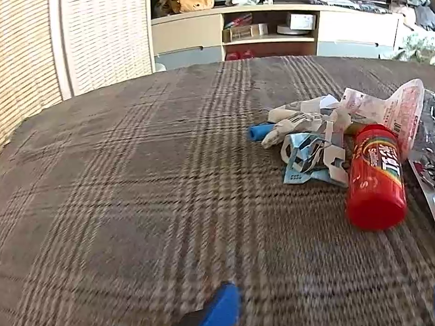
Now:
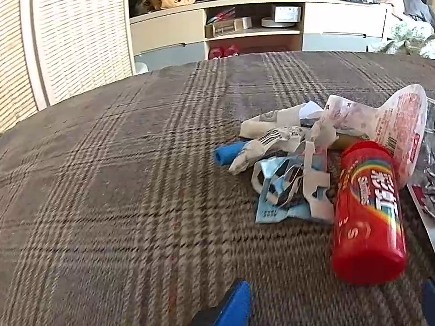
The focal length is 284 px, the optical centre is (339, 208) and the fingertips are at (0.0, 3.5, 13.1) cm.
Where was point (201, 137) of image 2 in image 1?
[233, 122]
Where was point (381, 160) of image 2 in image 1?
[387, 138]
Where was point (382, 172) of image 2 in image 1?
[388, 146]
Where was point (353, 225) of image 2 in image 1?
[364, 179]
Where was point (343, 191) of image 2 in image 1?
[356, 159]
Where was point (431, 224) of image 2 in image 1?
[428, 190]
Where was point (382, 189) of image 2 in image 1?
[387, 157]
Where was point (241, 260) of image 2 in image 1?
[272, 209]
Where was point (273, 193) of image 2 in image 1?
[298, 163]
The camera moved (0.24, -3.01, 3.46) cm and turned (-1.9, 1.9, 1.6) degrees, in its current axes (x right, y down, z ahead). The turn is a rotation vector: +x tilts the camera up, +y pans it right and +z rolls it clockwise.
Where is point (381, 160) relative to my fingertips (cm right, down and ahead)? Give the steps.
Same point in image 1: (387, 138)
Lens distortion: small
Corrected for the turn = (387, 138) rotated by (1.9, -1.9, -1.6) degrees = (376, 127)
Shift in y = 127 - 160 = -33 px
Pixels from centre = 127 - 208 = -81 px
Depth = (focal length * move down - pixels from centre * move ahead) / shift = (284 * (-3.01) - (-81) * 3.46) / (-33) = (-854.84 - (-280.26)) / (-33) = -574.58 / (-33) = 17.4 cm
Right of the camera = (x - centre x) * depth / focal length = (381 - 339) * 17.4 / 284 = 2.6 cm
Down from the camera = (y - centre y) * depth / focal length = (160 - 208) * 17.4 / 284 = -2.9 cm
Offset = (right, down, depth) - fingertips = (2.6, -2.9, 17.4) - (0.0, 3.5, 13.1) = (2.6, -6.4, 4.3) cm
Would closing now pinch that exact spot? no
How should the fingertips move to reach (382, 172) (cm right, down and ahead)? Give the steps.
Same point in image 1: (388, 146)
Lens distortion: small
Corrected for the turn = (388, 146) rotated by (1.9, -1.9, -1.6) degrees = (377, 135)
Shift in y = 135 - 172 = -37 px
Pixels from centre = 135 - 208 = -73 px
Depth = (focal length * move down - pixels from centre * move ahead) / shift = (284 * (-3.01) - (-73) * 3.46) / (-37) = (-854.84 - (-252.58)) / (-37) = -602.26 / (-37) = 16.3 cm
Right of the camera = (x - centre x) * depth / focal length = (382 - 339) * 16.3 / 284 = 2.5 cm
Down from the camera = (y - centre y) * depth / focal length = (172 - 208) * 16.3 / 284 = -2.1 cm
Offset = (right, down, depth) - fingertips = (2.5, -2.1, 16.3) - (0.0, 3.5, 13.1) = (2.5, -5.6, 3.2) cm
Would closing now pinch that exact spot? no
